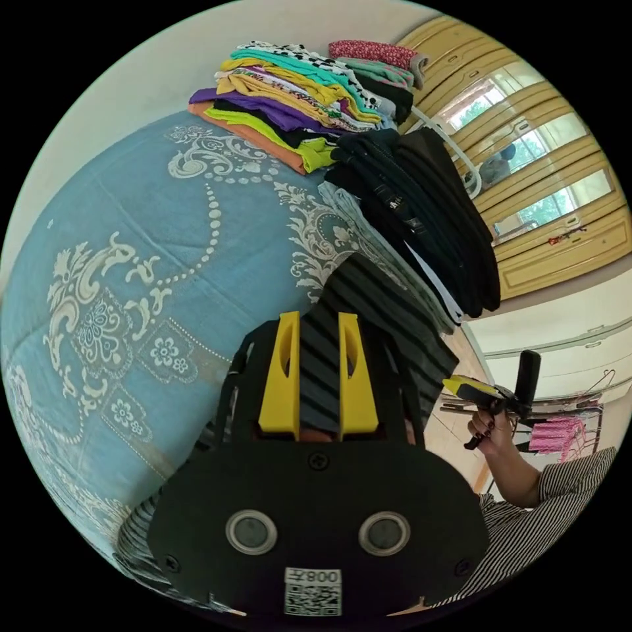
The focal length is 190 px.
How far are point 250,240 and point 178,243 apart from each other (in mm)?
159

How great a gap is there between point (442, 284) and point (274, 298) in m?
0.470

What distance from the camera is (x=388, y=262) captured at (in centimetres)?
51.0

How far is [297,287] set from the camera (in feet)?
1.263

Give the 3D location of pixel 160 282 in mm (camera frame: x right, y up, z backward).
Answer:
(-300, 76, -273)

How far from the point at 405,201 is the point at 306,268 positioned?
0.280 metres

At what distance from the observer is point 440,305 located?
1.678 feet

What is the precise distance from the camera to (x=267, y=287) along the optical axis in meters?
0.358

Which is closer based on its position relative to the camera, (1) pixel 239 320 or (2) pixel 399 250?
(1) pixel 239 320

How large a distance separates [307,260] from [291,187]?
24.4cm

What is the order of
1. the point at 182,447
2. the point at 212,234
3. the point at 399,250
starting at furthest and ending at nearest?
1. the point at 399,250
2. the point at 212,234
3. the point at 182,447

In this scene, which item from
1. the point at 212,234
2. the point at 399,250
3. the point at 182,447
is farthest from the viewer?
the point at 399,250

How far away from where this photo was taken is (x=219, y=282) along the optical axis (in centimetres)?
32.0

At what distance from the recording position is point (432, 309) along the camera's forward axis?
0.525 metres

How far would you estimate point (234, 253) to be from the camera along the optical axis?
1.126 ft

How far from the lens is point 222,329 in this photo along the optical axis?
0.306m

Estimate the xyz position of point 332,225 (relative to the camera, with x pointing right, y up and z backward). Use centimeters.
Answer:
(3.9, 26.3, -46.3)

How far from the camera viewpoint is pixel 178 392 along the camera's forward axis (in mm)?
250

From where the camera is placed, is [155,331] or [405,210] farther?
[405,210]

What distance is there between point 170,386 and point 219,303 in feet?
0.572

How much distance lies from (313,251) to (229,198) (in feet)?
0.825

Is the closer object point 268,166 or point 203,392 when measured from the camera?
point 203,392

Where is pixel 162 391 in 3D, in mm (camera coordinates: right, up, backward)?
(-267, -118, -238)
